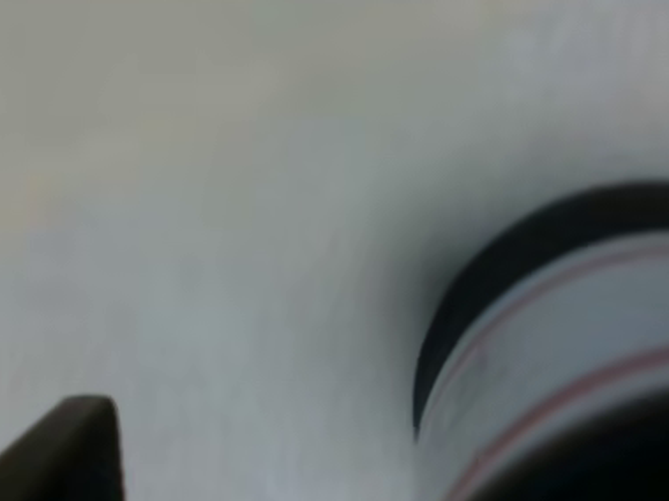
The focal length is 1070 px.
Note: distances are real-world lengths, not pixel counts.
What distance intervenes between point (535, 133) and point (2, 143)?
0.313ft

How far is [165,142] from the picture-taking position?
19.2 centimetres

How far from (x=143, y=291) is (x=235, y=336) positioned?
19mm

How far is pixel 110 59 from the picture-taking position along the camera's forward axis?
0.19 m

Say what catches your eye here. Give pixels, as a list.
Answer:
- cup (666, 380)

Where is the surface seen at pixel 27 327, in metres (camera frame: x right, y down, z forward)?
(-0.058, 0.014, 0.205)

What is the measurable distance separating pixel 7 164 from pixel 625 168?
110mm

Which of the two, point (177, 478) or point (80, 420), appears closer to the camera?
point (80, 420)

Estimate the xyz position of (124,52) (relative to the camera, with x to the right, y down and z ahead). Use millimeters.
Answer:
(-37, -35, 189)

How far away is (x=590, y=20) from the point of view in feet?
0.58

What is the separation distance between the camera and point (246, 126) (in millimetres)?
189

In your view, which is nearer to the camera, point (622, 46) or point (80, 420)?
point (80, 420)

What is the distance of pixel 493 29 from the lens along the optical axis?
179 mm

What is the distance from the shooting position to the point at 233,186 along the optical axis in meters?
0.19

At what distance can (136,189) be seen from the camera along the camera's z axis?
0.20m

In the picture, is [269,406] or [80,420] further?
[269,406]

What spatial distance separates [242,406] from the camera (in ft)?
0.67
